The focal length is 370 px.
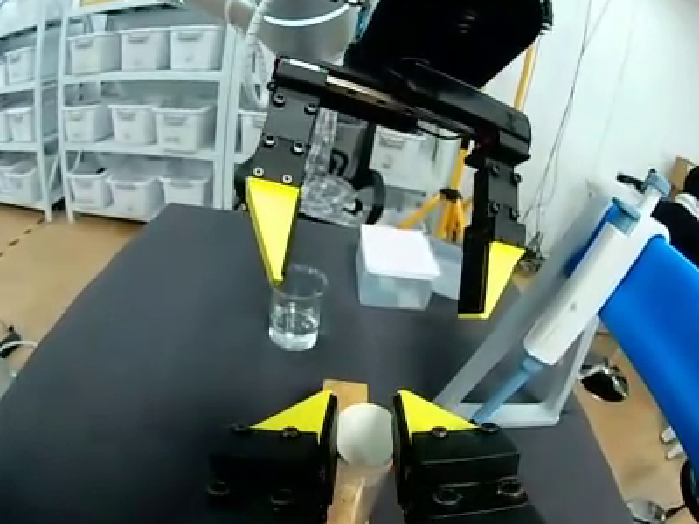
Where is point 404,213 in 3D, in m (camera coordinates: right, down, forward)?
(0.309, -0.271, 2.052)

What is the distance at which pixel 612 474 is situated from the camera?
28.8cm

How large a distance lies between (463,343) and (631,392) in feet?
5.668

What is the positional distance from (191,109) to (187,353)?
1591mm

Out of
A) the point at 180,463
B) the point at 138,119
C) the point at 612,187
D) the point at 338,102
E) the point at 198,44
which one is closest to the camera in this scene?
the point at 338,102

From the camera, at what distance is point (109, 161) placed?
6.614ft

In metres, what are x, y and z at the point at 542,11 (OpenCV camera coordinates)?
(0.077, -0.103, 0.109)

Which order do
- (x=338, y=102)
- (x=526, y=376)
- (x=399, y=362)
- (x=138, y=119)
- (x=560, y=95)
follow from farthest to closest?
(x=560, y=95) → (x=138, y=119) → (x=399, y=362) → (x=526, y=376) → (x=338, y=102)

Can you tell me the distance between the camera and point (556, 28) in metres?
1.763

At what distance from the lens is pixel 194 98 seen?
185.7 cm

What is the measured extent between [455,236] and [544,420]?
1.603m

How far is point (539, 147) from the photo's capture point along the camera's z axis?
2.169 m

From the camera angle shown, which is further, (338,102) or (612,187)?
(612,187)

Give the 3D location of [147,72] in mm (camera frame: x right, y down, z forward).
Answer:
(-1057, -974, 1519)

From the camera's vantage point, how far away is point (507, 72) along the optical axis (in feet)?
6.270

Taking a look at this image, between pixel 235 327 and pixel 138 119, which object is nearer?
pixel 235 327

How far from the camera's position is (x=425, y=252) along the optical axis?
539 mm

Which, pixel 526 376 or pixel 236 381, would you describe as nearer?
pixel 526 376

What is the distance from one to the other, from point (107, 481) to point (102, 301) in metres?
0.265

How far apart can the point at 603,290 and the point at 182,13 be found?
2.481 meters

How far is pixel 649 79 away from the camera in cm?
183.2

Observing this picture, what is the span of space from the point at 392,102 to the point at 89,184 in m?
2.305

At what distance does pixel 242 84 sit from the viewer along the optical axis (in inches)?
62.97
